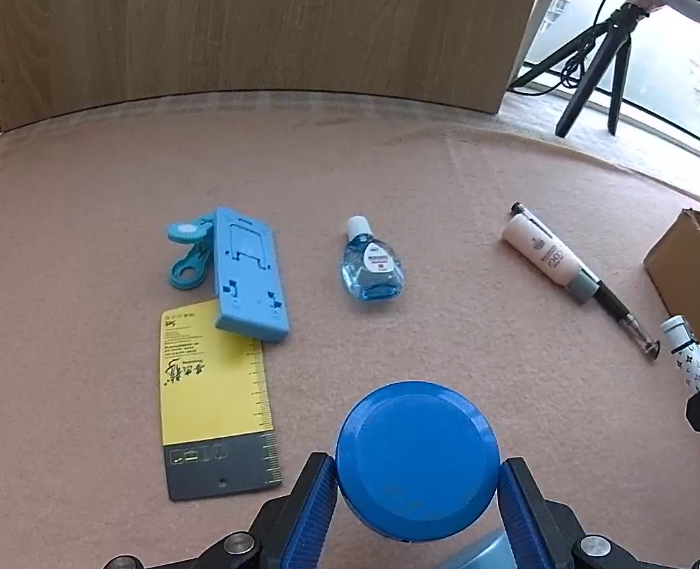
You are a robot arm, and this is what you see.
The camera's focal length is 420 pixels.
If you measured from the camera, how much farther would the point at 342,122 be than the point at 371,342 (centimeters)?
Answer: ~13.1 centimeters
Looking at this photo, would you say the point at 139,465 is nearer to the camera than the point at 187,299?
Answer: yes
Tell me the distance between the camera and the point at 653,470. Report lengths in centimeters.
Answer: ~16.7 centimeters
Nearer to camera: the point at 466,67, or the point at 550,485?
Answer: the point at 550,485
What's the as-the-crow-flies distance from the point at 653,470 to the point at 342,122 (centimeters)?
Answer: ~33.8 centimeters
